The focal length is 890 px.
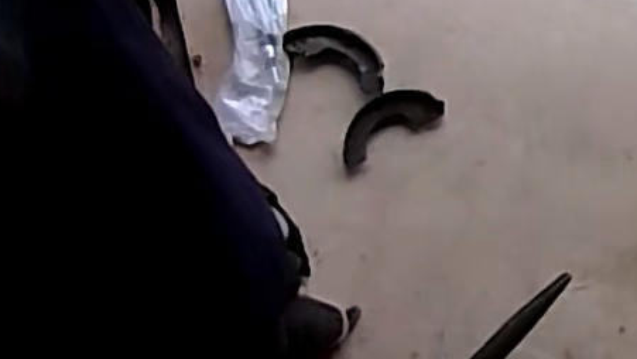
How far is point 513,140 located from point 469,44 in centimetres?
20.4

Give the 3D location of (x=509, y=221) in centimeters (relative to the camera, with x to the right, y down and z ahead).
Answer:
(33.6, 7.3, 155.6)

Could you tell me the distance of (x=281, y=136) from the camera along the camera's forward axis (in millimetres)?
1613

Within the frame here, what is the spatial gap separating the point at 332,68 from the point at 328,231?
31.0 cm

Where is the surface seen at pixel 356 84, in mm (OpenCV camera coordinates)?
(70, -174, 1629)

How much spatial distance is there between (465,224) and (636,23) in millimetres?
512

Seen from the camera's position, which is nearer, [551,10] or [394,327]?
[394,327]

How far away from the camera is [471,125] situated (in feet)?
5.33

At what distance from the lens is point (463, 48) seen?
1.67 m

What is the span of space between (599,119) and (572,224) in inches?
8.32

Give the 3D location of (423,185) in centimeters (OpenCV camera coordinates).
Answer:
(18.6, 1.1, 158.3)

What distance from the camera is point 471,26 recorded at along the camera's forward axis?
66.00 inches

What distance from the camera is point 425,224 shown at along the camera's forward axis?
1.55 metres

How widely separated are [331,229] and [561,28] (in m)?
0.59

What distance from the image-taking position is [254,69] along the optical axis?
5.375ft

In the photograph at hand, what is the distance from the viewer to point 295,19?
1702 mm

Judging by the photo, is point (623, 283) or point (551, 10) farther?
point (551, 10)

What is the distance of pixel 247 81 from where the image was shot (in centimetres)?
163.1

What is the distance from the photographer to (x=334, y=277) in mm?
1521

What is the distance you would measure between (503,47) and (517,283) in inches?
17.95
